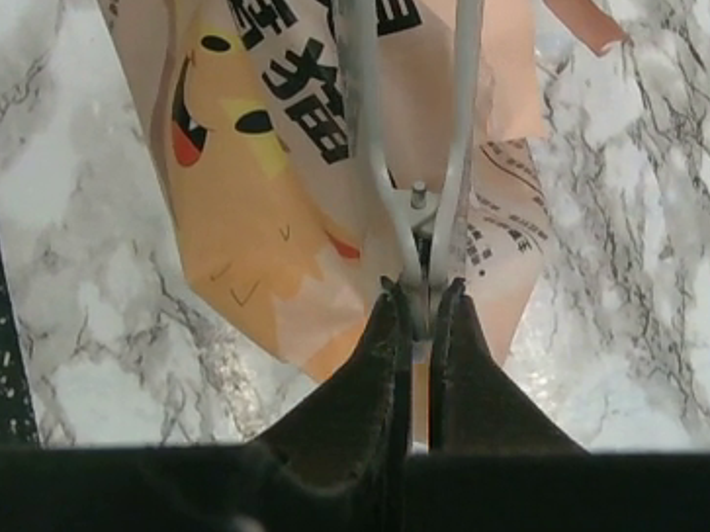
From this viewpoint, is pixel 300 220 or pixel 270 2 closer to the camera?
pixel 270 2

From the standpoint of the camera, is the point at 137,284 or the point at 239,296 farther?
the point at 137,284

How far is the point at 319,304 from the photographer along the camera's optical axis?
226mm

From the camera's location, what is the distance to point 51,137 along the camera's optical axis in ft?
1.084

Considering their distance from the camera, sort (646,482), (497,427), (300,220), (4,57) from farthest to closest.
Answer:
(4,57), (300,220), (497,427), (646,482)

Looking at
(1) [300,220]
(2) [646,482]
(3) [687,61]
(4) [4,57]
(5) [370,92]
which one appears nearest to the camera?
(2) [646,482]

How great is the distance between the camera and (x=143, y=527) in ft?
0.113

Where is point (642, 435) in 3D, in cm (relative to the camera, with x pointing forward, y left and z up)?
(32.6, -12.5, -7.4)

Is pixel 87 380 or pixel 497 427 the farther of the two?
pixel 87 380

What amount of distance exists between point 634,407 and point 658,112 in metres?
0.128

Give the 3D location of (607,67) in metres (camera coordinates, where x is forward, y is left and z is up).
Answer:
(0.310, -0.107, 0.084)

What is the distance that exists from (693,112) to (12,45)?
0.285 metres

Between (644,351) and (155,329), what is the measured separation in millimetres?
207

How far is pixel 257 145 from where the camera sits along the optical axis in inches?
8.53

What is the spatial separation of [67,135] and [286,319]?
0.508ft

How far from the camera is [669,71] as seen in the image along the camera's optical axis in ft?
1.011

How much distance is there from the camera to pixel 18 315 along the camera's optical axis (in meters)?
0.338

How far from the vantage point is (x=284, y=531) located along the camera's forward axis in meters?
0.046

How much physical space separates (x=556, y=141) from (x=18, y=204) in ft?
0.735

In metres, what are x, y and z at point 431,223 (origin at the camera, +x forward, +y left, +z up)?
(0.144, -0.015, 0.008)

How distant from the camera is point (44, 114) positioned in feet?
1.081

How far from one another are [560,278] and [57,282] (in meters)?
0.209

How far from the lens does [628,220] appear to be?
31.6 cm
